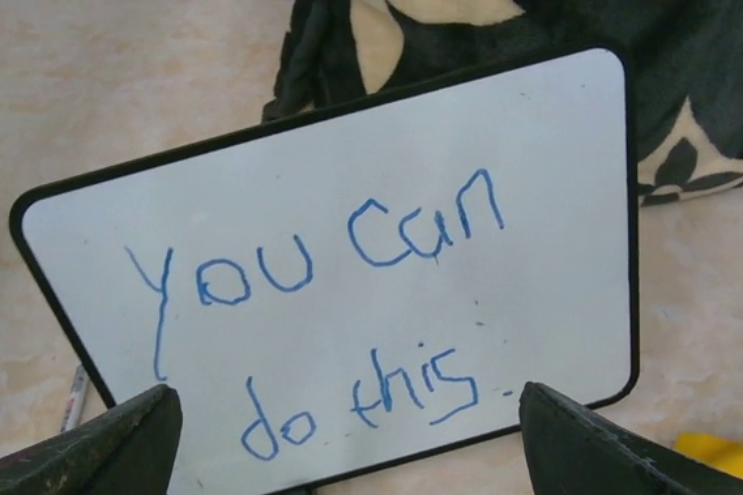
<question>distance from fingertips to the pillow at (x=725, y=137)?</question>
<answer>380 mm</answer>
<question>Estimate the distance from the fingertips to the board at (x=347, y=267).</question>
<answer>143 mm</answer>
